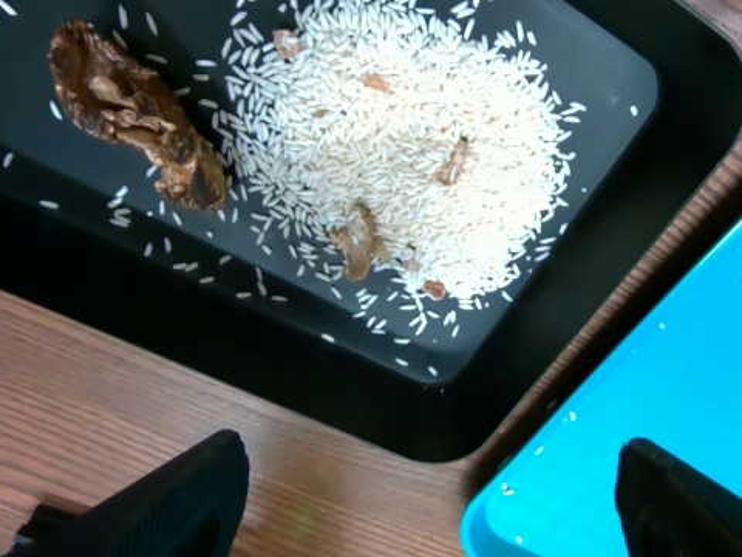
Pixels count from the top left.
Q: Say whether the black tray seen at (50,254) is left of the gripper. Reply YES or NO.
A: YES
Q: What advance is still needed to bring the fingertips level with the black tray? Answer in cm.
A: 10.5 cm
